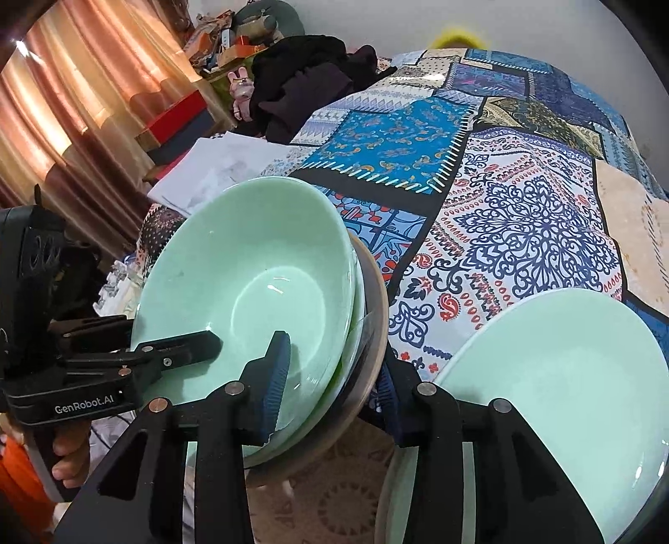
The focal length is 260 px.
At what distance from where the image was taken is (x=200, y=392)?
13.3cm

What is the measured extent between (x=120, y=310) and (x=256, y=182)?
648mm

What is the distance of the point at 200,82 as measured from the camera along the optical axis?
1.079 metres

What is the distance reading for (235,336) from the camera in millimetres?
152

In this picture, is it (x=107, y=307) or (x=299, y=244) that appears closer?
(x=299, y=244)

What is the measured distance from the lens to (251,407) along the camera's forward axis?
0.070 metres

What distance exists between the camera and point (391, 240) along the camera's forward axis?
18.3cm

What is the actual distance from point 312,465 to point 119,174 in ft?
5.420

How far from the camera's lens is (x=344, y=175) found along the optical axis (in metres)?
0.243

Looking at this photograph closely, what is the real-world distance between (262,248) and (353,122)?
38.8 centimetres

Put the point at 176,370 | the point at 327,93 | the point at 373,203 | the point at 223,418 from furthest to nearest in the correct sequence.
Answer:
the point at 327,93 → the point at 373,203 → the point at 176,370 → the point at 223,418

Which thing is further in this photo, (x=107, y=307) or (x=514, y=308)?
(x=107, y=307)

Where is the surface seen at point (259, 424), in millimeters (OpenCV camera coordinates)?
(-19, 42, 64)

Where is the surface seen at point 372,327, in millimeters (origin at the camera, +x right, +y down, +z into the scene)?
(17, 19, 98)

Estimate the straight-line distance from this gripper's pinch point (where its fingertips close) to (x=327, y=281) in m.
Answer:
0.035

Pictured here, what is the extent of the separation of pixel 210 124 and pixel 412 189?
967mm

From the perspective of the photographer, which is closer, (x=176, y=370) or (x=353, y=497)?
(x=353, y=497)

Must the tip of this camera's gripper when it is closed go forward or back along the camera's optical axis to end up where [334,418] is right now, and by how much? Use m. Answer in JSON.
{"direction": "back", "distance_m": 0.048}

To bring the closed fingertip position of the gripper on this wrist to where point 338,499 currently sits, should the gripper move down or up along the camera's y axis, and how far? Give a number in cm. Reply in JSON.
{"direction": "down", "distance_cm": 6.9}

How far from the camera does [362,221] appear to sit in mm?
202

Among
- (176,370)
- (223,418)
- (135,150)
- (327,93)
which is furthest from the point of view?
(135,150)

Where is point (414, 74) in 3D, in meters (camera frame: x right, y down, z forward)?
(0.219, -0.508, 0.471)

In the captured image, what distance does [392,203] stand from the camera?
0.207 meters

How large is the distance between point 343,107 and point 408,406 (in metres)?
0.534

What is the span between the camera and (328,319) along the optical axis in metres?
0.128

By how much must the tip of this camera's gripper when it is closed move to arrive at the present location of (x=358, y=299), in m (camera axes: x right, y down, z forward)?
(0.010, -0.029, -0.040)

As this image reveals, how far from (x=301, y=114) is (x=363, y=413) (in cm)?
56.0
